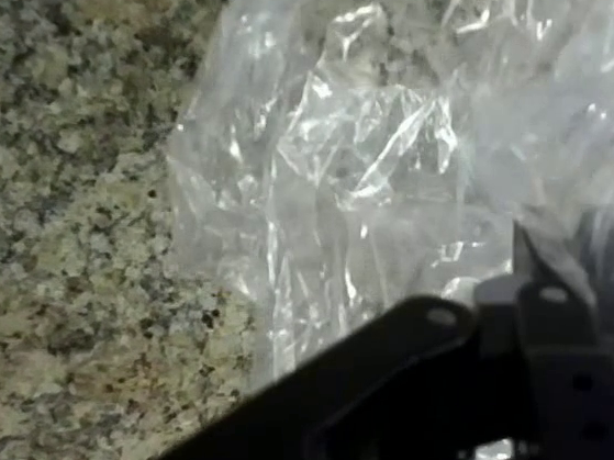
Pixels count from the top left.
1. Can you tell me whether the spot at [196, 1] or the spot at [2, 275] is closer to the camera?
The spot at [196, 1].
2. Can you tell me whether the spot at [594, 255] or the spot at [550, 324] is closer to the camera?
The spot at [550, 324].
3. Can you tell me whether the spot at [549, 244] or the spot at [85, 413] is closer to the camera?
The spot at [549, 244].
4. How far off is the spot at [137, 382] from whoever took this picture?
About 40.2 centimeters from the camera.
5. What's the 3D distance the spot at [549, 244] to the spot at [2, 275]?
Approximately 28.3 centimeters.
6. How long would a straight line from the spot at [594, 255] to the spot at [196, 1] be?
Looks like 21.6 centimeters.
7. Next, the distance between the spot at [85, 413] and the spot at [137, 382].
Approximately 3.0 centimeters.
